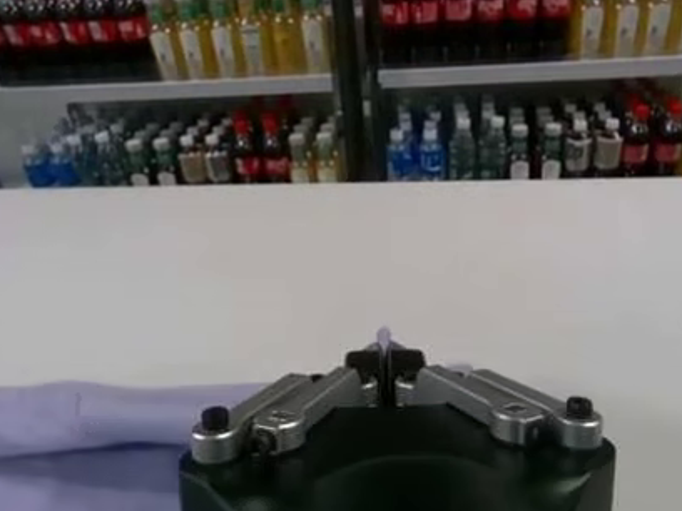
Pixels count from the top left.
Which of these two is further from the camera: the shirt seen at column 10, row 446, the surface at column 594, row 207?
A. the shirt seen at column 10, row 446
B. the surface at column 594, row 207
B
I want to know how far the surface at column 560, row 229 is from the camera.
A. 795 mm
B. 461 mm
B
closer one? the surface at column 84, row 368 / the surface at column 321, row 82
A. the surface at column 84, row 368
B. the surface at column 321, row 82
A
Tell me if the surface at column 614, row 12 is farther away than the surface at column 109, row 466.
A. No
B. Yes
B
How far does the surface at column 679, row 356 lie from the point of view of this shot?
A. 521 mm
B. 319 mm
B
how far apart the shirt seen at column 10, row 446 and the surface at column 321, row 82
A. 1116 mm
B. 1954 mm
A
